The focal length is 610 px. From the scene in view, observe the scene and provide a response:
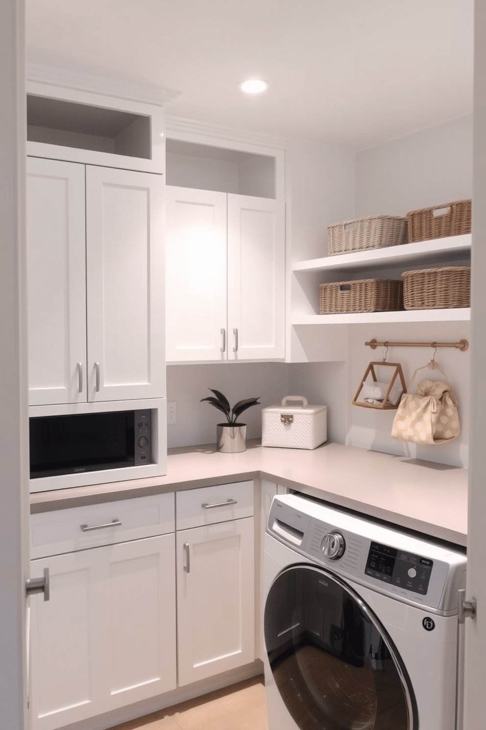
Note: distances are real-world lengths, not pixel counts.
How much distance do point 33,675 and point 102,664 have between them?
0.79ft

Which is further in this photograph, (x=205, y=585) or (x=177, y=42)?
(x=205, y=585)

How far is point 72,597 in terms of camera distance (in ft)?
6.97

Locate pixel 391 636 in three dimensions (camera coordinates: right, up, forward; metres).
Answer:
(0.40, -0.74, 1.65)

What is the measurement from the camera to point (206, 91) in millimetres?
2285

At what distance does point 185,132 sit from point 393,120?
34.9 inches

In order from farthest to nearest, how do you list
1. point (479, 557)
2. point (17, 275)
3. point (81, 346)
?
point (81, 346)
point (479, 557)
point (17, 275)

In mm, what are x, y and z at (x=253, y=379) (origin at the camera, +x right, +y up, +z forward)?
(54, -80, 3258)

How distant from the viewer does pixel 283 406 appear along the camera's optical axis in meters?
3.03

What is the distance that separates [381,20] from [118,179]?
3.45ft

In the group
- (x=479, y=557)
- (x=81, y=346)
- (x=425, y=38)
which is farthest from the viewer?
(x=81, y=346)

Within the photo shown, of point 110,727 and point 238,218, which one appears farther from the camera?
point 238,218

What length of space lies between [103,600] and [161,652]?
1.10ft

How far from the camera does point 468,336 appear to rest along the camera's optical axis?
2471 millimetres

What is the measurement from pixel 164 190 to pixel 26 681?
187 cm

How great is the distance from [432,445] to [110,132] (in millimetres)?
1929

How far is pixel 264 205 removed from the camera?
2807 millimetres

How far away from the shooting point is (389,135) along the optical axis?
9.14 feet

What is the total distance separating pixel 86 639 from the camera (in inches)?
84.5

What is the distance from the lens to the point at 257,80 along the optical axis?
216cm

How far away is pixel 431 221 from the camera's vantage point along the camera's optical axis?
89.5 inches

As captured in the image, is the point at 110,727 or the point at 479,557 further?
the point at 110,727

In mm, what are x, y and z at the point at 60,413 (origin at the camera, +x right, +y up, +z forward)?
(-653, -173, 2180)
